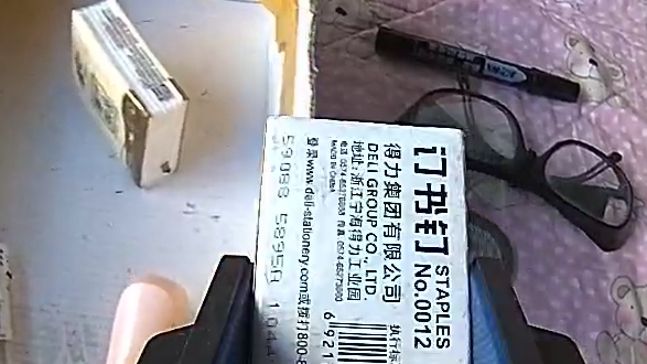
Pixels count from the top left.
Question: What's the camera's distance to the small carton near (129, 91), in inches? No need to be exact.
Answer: About 11 inches.

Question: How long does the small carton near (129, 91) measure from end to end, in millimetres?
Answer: About 89 millimetres.

